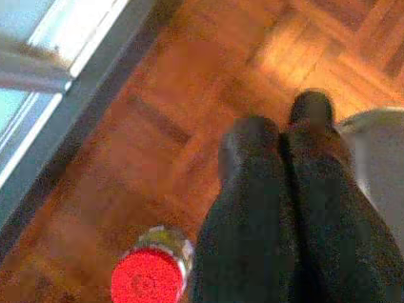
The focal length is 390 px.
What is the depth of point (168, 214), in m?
0.620
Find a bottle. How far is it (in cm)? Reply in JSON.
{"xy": [147, 279], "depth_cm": 48.8}
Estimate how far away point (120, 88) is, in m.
0.609
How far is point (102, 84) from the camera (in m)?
0.589
